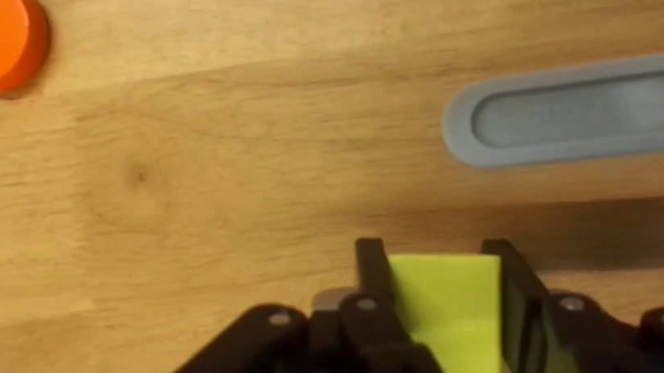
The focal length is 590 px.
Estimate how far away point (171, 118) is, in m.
0.199
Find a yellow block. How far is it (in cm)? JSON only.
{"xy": [449, 305], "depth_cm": 15.0}
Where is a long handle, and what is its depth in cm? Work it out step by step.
Location: (581, 107)
Edge pixels: (638, 56), (649, 150)
Apparent span = √((649 - 638)² + (150 - 56)²) = 95 px
True span ≈ 1.8 cm
Distance from the camera = focal length × true span / apparent span = 590 × 1.8 / 95 = 11.2 cm
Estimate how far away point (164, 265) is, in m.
0.198
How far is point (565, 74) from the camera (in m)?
0.118
